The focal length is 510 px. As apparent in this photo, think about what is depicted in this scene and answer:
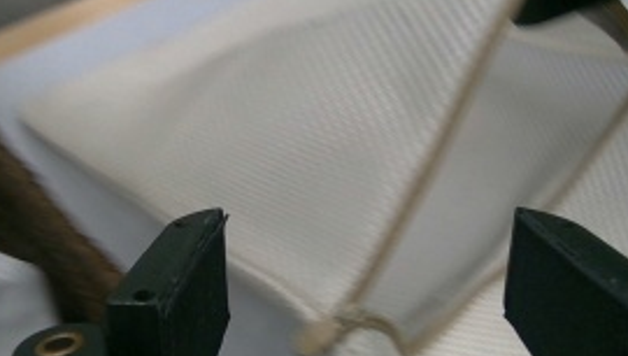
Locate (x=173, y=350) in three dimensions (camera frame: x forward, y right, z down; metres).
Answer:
(0.069, -0.020, 0.024)

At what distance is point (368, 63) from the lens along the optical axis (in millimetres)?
221

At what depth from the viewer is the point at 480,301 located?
0.771ft

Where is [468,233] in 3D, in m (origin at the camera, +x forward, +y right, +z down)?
(0.262, 0.081, 0.029)

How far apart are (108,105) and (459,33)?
0.250m

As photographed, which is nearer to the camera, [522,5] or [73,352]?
[73,352]

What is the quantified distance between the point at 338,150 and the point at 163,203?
11.6 centimetres

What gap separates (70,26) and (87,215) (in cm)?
24.9

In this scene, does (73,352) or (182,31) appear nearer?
(73,352)

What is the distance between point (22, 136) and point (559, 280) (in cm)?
35.0

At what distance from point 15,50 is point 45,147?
0.160 m

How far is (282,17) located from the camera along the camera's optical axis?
42.2cm

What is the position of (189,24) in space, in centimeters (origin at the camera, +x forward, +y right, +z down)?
(42.9, -10.3, -12.6)

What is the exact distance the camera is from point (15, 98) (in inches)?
14.61

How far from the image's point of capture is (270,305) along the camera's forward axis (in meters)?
0.238

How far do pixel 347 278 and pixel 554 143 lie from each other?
182 millimetres

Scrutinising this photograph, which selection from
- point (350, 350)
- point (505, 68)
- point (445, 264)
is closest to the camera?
point (350, 350)

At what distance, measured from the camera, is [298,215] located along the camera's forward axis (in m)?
0.222

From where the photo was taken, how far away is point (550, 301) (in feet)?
0.284

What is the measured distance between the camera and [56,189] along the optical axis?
11.93 inches

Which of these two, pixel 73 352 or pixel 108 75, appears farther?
pixel 108 75

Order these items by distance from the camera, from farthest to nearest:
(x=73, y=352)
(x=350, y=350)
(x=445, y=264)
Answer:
(x=445, y=264), (x=350, y=350), (x=73, y=352)

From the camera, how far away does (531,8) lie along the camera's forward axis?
20.6 centimetres
